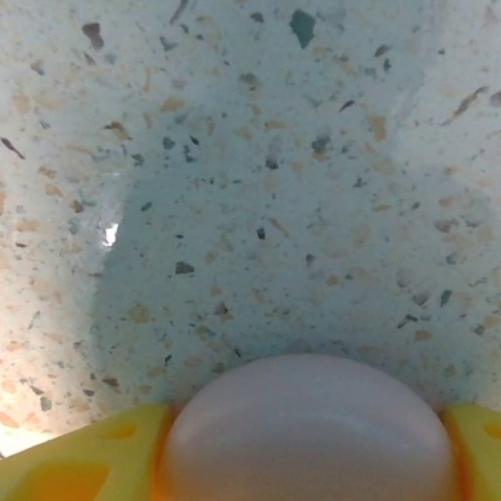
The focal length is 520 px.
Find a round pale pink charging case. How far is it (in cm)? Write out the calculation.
Pixel: (311, 481)
Edge pixels: (165, 454), (452, 454)
Size in the image = 452 - 165 = 287 px
True size: about 4.3 cm
Distance from the camera = focal length * true size / size in the image = 520 * 4.3 / 287 = 7.8 cm
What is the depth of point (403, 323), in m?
0.085
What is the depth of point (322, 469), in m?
0.073
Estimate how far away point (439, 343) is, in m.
0.087
